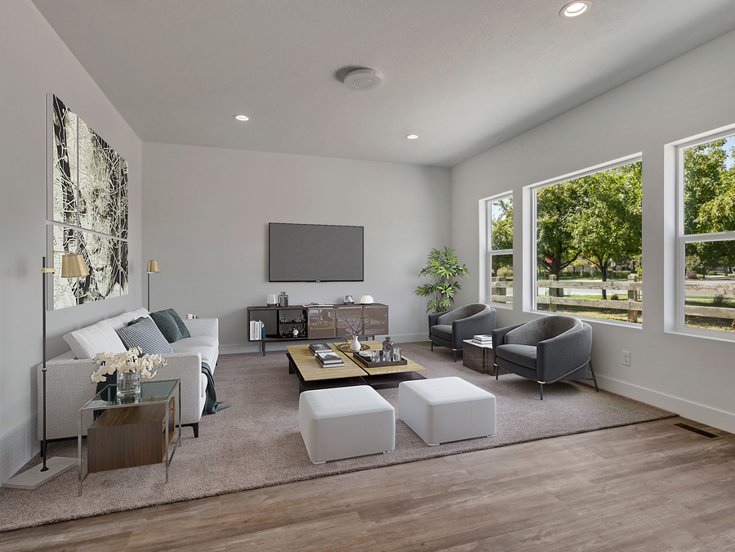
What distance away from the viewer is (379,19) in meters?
2.85

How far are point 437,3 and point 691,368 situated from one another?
3.32 meters

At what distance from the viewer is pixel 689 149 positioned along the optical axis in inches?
133

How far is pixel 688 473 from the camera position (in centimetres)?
235

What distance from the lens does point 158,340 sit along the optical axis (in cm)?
366

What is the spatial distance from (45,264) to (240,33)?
81.0 inches

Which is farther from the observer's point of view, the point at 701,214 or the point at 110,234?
the point at 110,234

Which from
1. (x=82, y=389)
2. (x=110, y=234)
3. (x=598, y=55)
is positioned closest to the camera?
(x=82, y=389)

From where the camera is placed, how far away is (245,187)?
19.6ft

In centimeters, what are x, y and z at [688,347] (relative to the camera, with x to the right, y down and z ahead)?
(257, 57, 326)

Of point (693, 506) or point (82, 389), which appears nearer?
point (693, 506)

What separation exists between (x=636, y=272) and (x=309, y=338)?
4052mm

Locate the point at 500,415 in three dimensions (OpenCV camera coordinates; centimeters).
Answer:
(108, 113, 333)

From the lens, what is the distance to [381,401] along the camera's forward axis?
2.75m

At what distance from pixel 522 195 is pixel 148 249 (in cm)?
499

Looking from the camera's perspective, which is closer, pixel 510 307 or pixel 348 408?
pixel 348 408

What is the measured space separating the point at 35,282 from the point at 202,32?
2.07 metres

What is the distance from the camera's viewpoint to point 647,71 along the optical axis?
354 centimetres

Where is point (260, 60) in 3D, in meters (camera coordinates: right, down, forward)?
(-0.87, -1.76, 3.40)

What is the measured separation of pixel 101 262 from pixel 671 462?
15.6 ft

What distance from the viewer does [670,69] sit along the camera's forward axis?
3.36 meters

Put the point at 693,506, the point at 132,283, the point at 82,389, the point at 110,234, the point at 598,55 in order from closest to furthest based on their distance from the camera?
the point at 693,506 → the point at 82,389 → the point at 598,55 → the point at 110,234 → the point at 132,283

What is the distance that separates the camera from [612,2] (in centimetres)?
260
